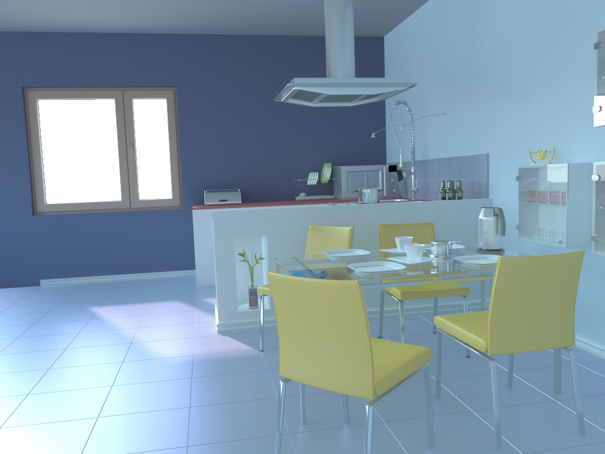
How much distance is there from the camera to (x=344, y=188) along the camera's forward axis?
17.7 ft

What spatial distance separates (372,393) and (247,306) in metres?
2.13

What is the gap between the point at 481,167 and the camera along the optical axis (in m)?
3.84

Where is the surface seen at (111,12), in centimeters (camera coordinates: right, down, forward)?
(-167, -188, 460)

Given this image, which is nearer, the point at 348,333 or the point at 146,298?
the point at 348,333

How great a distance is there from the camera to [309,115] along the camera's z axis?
18.6ft

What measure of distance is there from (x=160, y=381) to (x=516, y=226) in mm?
2229

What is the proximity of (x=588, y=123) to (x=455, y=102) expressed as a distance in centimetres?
153

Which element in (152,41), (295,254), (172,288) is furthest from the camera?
(152,41)

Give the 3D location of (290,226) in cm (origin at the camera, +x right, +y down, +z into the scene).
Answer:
(-8, 0, 349)

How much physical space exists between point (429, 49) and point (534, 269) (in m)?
3.28

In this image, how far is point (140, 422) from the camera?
2192mm

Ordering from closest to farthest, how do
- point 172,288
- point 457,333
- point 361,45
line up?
point 457,333
point 172,288
point 361,45

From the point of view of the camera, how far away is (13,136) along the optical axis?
16.9ft

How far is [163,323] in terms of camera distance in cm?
374

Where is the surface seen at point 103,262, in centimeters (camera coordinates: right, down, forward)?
(-205, 36, 540)

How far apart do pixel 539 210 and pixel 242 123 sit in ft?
11.1

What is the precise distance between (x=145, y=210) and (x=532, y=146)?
3.77m

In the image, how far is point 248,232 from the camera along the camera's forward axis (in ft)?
11.3

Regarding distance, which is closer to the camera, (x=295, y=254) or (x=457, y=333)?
(x=457, y=333)

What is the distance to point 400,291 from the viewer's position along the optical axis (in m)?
2.76

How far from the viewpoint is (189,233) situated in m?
5.53
